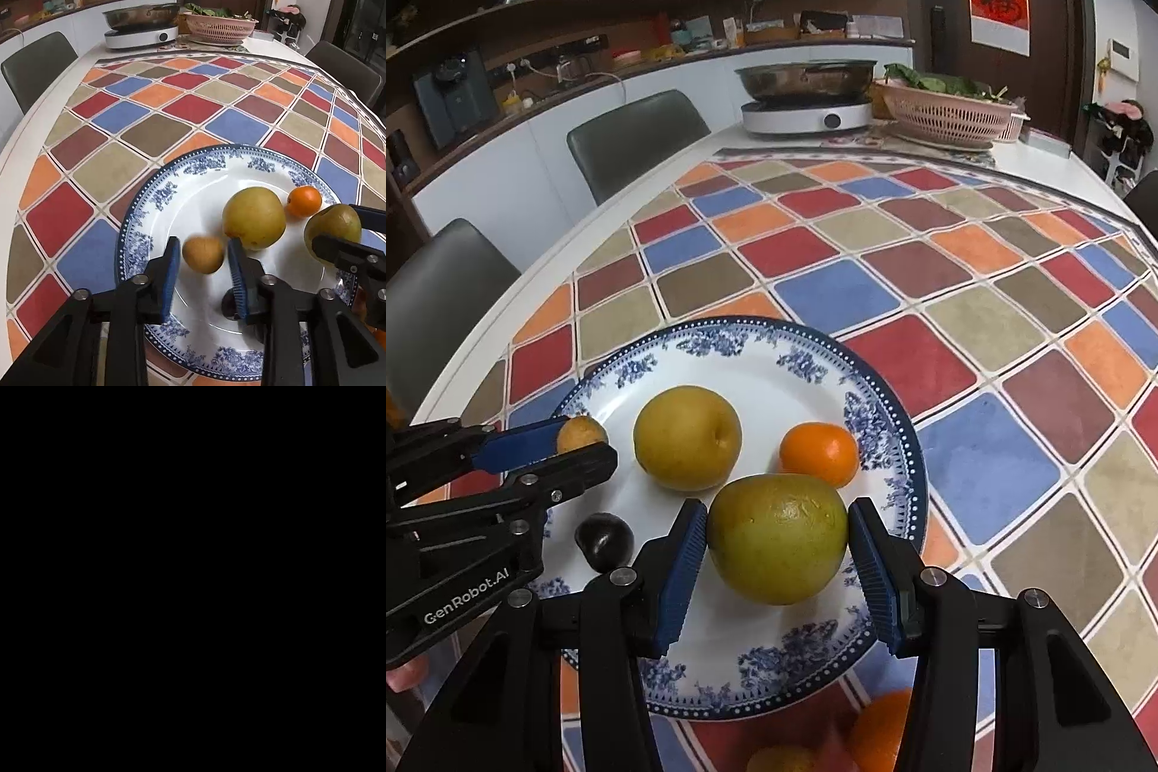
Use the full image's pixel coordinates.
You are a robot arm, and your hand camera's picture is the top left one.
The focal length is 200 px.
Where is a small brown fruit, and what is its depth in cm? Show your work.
Pixel: (202, 254)
Opposite edges: (182, 254), (224, 254)
Apparent span = 224 - 182 = 42 px
Physical span: about 2.5 cm
Depth = focal length * physical span / apparent span = 200 * 2.5 / 42 = 11.9 cm
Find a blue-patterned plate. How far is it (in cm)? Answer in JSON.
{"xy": [154, 196], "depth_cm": 17.2}
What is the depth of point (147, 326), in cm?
11.1
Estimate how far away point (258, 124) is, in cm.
26.5
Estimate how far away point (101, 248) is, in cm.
15.3
